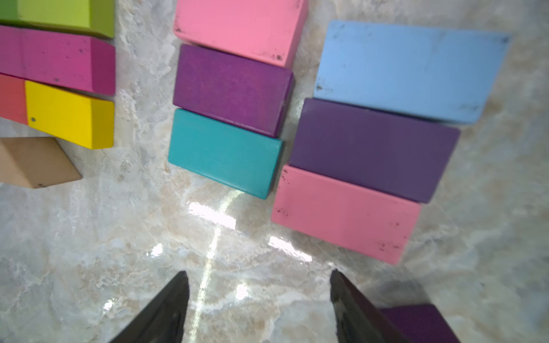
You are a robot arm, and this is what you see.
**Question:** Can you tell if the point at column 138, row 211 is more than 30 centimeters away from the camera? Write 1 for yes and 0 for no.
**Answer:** 0

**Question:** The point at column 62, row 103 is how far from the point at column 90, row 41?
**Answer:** 4.2 centimeters

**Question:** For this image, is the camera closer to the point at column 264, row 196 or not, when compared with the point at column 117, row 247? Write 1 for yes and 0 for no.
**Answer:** 1

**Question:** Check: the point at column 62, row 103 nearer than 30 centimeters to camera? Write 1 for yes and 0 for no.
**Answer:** 1

